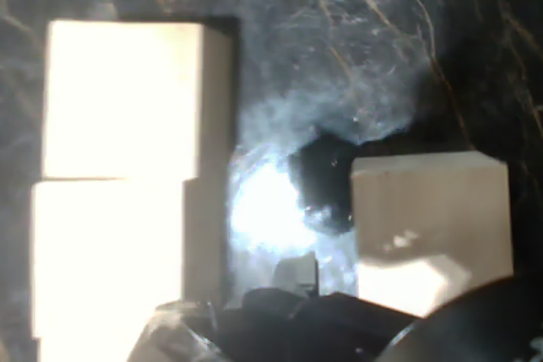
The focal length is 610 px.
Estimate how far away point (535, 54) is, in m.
0.29
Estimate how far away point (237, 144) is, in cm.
29.4
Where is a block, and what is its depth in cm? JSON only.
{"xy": [431, 210], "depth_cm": 23.1}
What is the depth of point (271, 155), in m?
0.29
